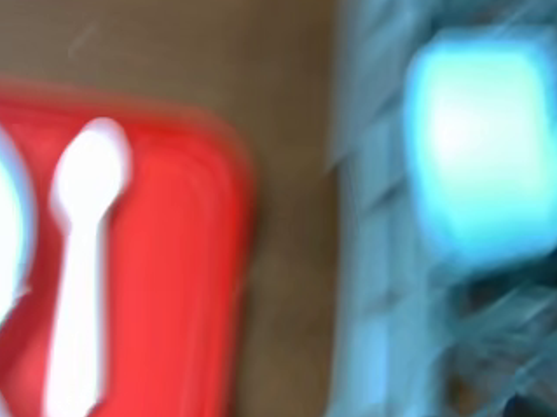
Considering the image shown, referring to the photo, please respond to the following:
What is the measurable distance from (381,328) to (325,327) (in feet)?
0.246

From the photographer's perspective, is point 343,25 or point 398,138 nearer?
point 398,138

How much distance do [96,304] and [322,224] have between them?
140mm

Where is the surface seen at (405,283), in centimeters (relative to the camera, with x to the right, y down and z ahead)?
(5.4, 3.2, 24.9)

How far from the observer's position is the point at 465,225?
0.247 m

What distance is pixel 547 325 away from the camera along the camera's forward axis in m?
0.330

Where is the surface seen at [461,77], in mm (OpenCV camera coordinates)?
(78, -56, 251)

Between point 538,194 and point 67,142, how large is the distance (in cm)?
25.2

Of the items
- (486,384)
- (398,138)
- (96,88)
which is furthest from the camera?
(96,88)

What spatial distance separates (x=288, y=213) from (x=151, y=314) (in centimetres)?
10.3

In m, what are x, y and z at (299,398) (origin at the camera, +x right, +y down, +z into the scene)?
(0.011, 0.103, 0.307)

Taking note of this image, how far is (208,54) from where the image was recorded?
379 millimetres

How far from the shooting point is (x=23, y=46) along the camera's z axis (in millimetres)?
354

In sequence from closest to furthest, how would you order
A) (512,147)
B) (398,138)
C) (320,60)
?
1. (512,147)
2. (398,138)
3. (320,60)

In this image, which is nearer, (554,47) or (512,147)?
(512,147)

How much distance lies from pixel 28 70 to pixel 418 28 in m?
0.236

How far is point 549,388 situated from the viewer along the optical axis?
321 millimetres

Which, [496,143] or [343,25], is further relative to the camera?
[343,25]

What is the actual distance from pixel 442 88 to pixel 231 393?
0.607 feet

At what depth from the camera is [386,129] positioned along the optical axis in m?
0.278

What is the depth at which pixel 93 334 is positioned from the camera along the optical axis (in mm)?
287

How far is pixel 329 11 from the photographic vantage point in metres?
0.411

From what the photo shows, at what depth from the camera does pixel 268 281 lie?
328 millimetres
